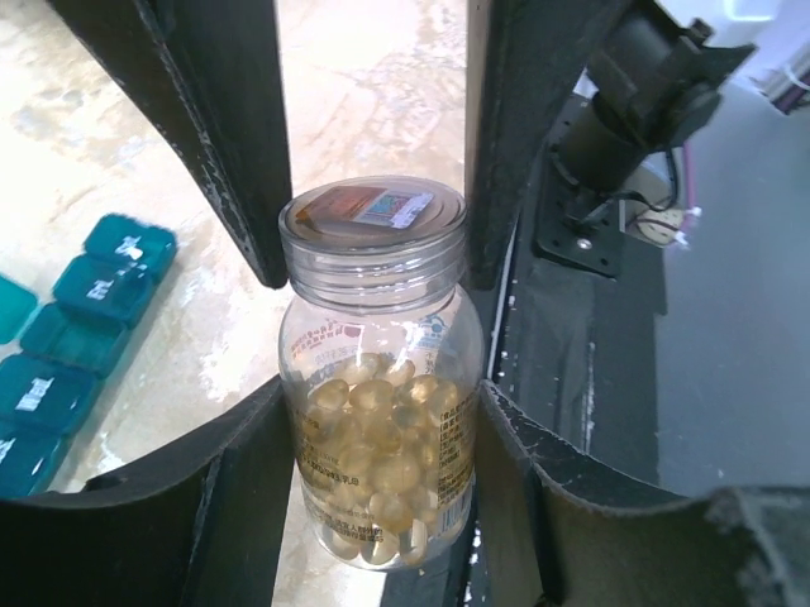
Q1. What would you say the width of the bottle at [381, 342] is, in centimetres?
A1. about 5 cm

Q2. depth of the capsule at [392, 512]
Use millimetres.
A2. about 120 mm

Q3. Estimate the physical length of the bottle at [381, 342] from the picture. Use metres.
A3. about 0.10 m

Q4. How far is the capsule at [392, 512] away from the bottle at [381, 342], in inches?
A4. about 2 in

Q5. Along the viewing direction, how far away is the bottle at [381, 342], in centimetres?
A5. about 10 cm

